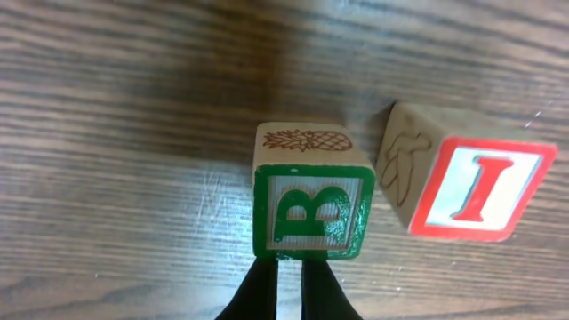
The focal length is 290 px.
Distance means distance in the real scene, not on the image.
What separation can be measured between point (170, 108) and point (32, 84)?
0.131ft

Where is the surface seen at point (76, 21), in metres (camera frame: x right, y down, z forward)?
(-0.057, -0.038, 0.078)

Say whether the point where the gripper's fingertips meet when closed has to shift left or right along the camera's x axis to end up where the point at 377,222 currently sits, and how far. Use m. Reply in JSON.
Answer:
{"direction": "right", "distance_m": 0.037}

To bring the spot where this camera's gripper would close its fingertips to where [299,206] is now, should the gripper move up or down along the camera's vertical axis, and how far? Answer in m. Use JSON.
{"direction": "up", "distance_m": 0.023}

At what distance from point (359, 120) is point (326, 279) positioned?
0.050 m

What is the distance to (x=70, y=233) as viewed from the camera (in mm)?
109

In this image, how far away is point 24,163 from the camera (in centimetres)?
9.6

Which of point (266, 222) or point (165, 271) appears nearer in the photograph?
point (266, 222)

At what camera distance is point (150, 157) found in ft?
0.317

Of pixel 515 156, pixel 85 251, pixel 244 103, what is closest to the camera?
pixel 515 156

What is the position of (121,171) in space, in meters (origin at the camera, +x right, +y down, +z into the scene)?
(-0.056, 0.003, 0.098)

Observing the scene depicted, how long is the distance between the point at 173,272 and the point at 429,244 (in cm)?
10.7

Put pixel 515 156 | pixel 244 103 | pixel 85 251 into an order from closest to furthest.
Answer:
pixel 515 156 → pixel 244 103 → pixel 85 251

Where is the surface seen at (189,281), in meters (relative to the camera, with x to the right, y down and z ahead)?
(-0.041, 0.051, 0.123)

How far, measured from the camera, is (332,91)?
0.090 meters

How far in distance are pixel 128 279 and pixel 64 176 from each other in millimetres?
51

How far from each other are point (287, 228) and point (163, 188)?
2.12 inches

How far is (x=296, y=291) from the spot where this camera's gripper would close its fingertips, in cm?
4.2

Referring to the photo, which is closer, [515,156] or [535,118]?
[515,156]

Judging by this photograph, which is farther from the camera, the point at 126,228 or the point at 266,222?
the point at 126,228

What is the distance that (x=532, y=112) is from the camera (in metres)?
0.096

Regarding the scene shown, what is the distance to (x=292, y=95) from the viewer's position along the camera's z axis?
0.294ft

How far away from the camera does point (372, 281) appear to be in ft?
0.419

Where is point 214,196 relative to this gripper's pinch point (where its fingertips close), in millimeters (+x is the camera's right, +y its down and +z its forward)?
(-25, -21, 9)

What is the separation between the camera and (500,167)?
7.0 cm

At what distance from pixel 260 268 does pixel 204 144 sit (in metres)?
0.044

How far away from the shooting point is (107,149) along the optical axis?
0.311 ft
